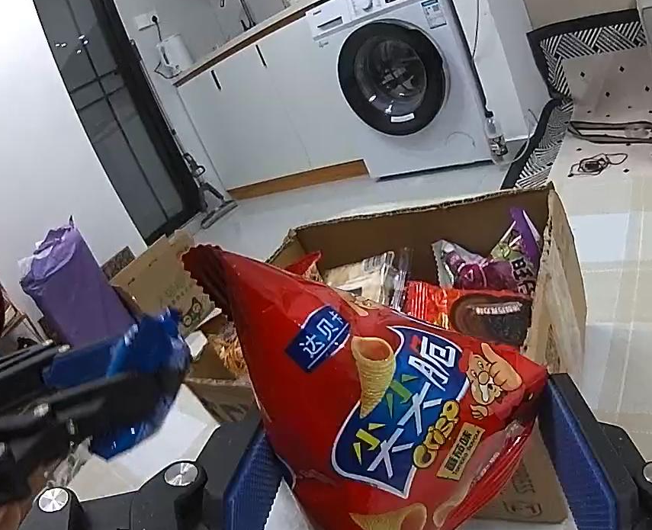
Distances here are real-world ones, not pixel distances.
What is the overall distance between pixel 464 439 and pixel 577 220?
0.367 meters

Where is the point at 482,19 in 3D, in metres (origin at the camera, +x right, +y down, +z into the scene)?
(0.552, -0.939, 1.523)

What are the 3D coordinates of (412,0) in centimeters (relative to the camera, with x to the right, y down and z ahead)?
(29.2, -103.3, 159.1)

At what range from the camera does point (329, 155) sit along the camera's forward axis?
2.469m

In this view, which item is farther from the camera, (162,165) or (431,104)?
(162,165)

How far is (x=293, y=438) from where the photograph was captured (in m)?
0.089

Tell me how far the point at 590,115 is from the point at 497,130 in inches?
22.28

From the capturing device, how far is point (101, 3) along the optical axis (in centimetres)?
245.3

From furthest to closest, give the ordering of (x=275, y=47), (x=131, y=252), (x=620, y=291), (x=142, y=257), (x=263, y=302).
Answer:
(x=275, y=47)
(x=131, y=252)
(x=142, y=257)
(x=620, y=291)
(x=263, y=302)

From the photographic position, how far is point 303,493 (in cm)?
9.2

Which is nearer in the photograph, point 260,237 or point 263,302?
point 263,302

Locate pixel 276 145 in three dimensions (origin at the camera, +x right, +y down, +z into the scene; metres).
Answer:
(-0.304, -0.692, 2.666)

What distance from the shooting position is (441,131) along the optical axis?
1.876m

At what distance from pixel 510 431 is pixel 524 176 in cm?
171.7

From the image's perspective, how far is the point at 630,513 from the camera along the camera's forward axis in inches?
2.22

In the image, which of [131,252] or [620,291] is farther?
[131,252]

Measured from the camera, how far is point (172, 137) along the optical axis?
294.5cm

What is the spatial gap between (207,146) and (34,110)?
1511 mm

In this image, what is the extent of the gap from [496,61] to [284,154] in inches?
54.96

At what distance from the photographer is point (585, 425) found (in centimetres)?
7.9

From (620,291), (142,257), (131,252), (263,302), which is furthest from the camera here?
(131,252)

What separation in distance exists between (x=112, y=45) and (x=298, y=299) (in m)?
3.185

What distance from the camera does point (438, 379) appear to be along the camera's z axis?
9.2 cm
